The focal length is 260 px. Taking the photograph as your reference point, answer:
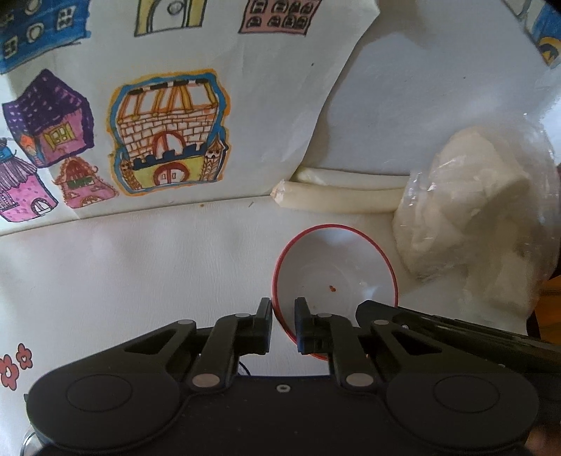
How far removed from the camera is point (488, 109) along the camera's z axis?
17.3 cm

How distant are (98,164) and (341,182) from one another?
0.199 m

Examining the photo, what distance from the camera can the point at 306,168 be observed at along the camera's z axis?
219 mm

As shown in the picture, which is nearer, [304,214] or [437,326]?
[437,326]

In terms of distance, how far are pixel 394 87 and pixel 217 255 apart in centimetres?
18.3

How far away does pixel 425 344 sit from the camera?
0.077 metres

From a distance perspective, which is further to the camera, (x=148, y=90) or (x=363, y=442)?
(x=148, y=90)

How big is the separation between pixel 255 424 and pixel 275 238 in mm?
175

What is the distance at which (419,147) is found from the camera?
0.219m

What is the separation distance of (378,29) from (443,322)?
6.29 inches

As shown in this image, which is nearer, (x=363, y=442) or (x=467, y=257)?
(x=363, y=442)

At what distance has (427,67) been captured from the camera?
0.133 meters

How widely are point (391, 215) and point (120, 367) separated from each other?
0.261m

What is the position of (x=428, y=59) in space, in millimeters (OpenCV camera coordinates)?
(100, -125, 126)

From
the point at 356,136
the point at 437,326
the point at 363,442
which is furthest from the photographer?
the point at 356,136

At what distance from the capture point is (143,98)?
11.4 cm

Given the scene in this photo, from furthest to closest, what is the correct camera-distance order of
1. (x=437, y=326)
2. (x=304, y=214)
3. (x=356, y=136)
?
(x=304, y=214), (x=356, y=136), (x=437, y=326)

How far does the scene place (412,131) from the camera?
197 mm

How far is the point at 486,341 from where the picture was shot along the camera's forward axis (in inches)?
3.00

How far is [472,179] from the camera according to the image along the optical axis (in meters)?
0.139

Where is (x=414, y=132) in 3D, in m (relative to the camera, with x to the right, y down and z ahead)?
(0.117, -0.097, 0.199)

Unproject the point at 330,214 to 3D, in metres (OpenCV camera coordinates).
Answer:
(0.044, -0.025, 0.238)

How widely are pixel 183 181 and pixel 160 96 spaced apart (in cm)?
7.6
